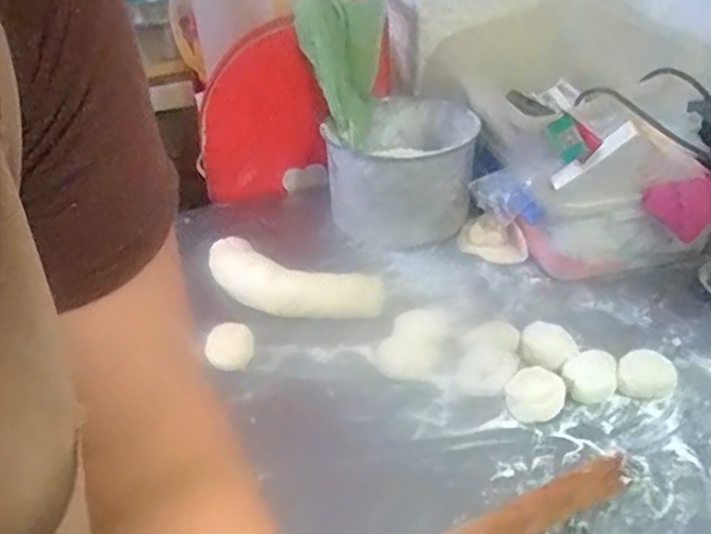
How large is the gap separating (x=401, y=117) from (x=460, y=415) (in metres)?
0.53

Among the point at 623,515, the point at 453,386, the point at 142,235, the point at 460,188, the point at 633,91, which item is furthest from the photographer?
the point at 460,188

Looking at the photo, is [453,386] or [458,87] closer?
[453,386]

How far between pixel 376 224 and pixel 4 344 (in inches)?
30.24

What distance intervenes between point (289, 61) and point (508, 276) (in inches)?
17.22

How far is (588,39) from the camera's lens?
95.5cm

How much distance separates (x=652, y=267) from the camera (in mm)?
819

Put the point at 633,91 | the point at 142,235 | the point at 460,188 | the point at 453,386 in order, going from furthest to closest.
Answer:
the point at 460,188 → the point at 633,91 → the point at 453,386 → the point at 142,235

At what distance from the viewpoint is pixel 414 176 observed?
0.88 metres

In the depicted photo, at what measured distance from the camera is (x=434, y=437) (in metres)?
0.66

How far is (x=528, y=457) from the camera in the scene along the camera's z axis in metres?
0.62

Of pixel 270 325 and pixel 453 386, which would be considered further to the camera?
pixel 270 325

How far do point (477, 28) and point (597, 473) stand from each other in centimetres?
70.1

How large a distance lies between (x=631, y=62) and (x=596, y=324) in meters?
0.35

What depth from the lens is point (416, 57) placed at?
1051 mm

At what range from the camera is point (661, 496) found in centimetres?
58.4

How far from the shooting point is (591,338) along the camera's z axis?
762 millimetres

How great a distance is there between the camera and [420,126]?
1.02 m

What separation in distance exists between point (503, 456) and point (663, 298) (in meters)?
0.32

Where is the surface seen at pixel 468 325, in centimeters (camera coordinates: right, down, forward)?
(13.0, 6.7, 78.9)

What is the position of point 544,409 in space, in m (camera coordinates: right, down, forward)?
(0.182, 0.138, 0.661)

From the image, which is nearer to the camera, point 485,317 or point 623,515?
point 623,515

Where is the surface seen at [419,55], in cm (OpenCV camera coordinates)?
(9.7, -32.1, 103.5)
